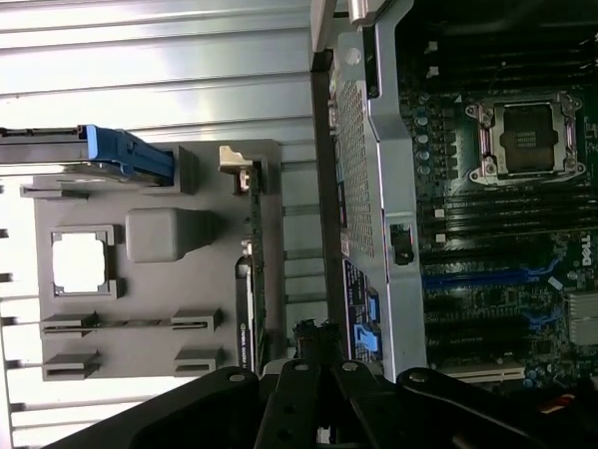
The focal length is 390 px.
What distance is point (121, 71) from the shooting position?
34.7cm

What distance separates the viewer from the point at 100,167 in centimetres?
20.6

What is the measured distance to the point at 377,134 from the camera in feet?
0.618

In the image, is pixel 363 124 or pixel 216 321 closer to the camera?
pixel 363 124

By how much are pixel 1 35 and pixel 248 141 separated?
242 millimetres

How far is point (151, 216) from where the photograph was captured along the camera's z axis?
0.677 ft

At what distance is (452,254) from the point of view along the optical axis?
33.5 centimetres

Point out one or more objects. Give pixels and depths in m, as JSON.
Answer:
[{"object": "gpu", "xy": [257, 279], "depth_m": 0.281}]

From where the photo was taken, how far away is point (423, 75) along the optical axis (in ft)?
1.072

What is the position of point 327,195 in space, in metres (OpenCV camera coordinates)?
(0.025, -0.025, 0.335)

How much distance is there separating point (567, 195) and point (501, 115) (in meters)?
0.090

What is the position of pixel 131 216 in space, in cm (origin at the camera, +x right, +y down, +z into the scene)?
(-8.9, -0.4, 20.6)

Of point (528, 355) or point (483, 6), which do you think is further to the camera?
point (528, 355)

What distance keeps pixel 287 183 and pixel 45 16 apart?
26.3cm

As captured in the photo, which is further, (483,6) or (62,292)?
(62,292)

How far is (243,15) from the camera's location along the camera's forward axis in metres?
0.346

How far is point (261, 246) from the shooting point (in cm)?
30.7

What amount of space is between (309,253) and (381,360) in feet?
0.514
